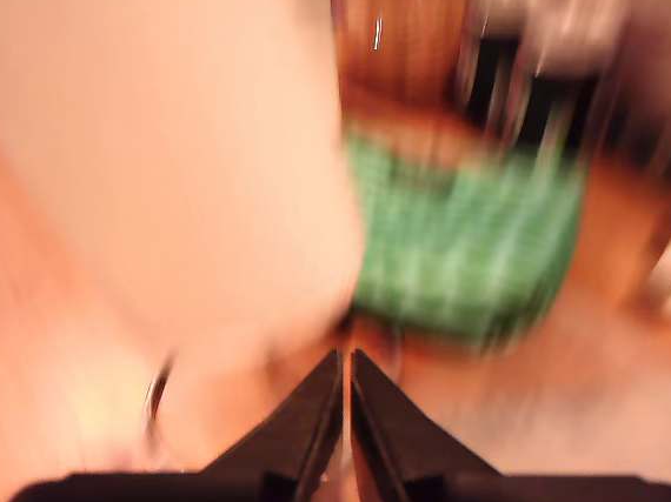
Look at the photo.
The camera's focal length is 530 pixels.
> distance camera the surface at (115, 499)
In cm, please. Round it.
5 centimeters
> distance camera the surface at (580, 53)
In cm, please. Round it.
32 centimeters
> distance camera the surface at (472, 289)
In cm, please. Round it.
27 centimeters
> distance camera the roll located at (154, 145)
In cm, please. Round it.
16 centimeters
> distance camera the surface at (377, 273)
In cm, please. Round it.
29 centimeters
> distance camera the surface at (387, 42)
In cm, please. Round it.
45 centimeters
